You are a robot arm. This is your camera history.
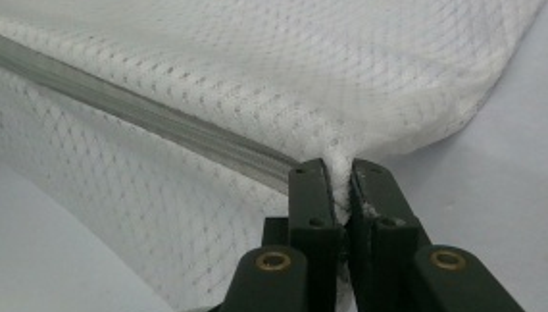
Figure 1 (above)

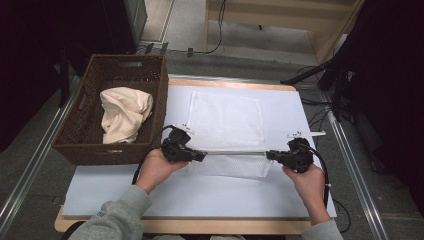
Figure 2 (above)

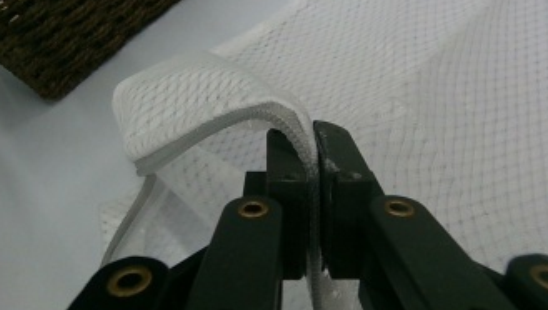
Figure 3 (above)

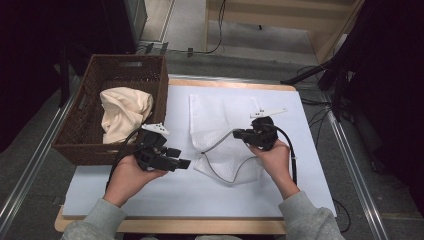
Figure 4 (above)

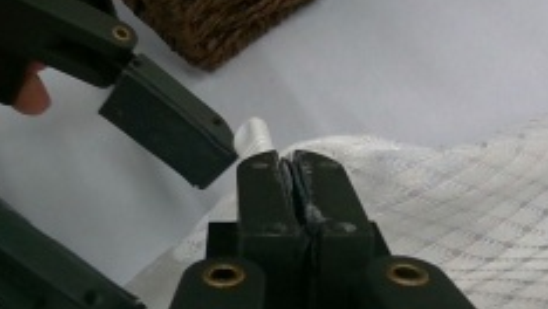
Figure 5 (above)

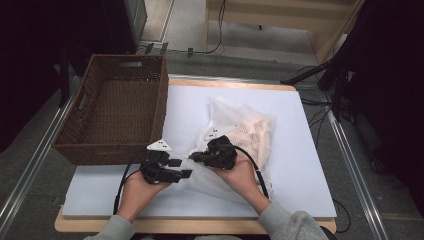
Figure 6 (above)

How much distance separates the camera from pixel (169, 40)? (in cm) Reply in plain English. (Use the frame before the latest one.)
Close to 23.1 cm.
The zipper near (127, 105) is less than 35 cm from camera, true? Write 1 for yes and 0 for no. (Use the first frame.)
1
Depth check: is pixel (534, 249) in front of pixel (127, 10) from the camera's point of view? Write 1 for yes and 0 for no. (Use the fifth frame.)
1
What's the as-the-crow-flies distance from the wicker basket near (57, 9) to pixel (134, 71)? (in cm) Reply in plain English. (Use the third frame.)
It comes to 6.4 cm.
